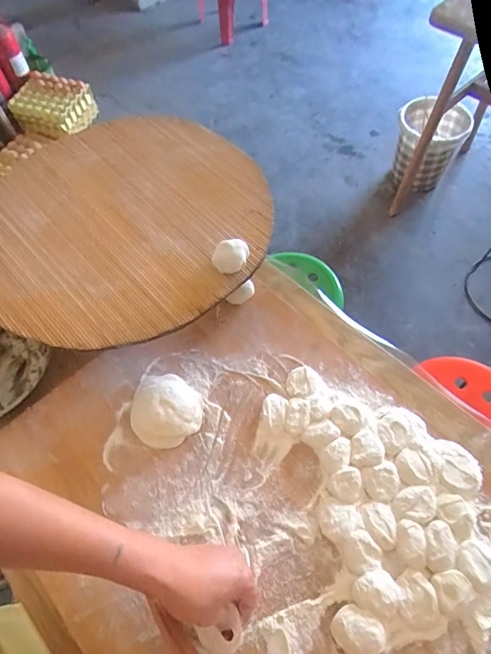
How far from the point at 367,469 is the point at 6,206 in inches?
26.89

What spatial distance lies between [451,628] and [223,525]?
280 mm

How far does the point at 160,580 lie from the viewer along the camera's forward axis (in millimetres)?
385

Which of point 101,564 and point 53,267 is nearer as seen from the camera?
point 101,564

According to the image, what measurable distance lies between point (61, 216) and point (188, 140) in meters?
0.25

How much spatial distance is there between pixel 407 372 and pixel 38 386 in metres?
0.56

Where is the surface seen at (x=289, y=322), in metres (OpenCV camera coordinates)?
(0.071, -0.007, 0.671)

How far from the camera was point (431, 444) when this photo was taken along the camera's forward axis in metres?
0.56

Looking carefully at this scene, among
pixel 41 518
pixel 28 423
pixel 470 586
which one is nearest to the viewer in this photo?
pixel 41 518

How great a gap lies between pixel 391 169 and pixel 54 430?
5.315 feet

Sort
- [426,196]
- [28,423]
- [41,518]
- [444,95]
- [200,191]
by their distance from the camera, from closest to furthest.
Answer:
1. [41,518]
2. [28,423]
3. [200,191]
4. [444,95]
5. [426,196]

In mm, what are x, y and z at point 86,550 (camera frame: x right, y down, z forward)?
(-138, 195, 367)

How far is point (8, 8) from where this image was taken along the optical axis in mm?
1973

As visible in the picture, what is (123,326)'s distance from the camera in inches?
22.02

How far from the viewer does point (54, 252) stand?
62.8 cm

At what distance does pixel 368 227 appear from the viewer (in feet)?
5.57

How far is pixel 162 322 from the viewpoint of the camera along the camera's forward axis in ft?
1.83

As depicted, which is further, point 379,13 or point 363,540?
point 379,13

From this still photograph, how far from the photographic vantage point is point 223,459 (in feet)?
1.88

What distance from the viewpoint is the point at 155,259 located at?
1.999 ft

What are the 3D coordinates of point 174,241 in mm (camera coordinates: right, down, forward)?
(-105, -127, 627)

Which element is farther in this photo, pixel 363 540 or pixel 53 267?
pixel 53 267

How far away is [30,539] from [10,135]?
210.1 centimetres
